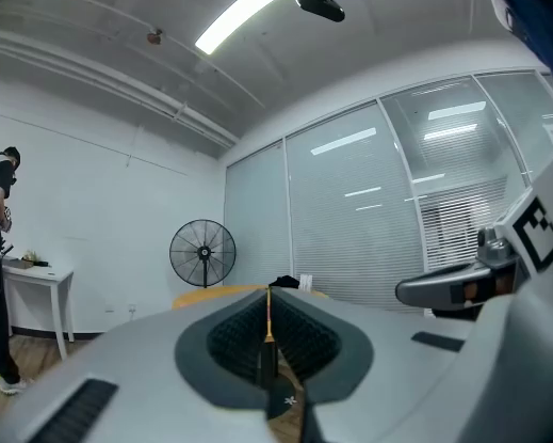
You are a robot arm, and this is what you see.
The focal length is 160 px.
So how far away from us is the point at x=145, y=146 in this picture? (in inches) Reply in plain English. In this image, the depth of the point at x=145, y=146 is roughly 60.2 in.
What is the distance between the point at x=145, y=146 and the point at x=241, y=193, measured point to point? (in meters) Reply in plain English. The segment joining the point at x=145, y=146 and the point at x=241, y=193 has a length of 1.401 m.
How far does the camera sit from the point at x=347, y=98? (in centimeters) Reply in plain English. In camera coordinates, the point at x=347, y=98 has a depth of 131.3 cm.
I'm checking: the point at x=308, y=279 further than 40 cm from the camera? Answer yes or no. Yes
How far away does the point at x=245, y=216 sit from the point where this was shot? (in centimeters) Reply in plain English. The estimated depth of the point at x=245, y=216 from the camera is 190.3 cm.
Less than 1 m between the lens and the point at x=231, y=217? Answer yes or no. No
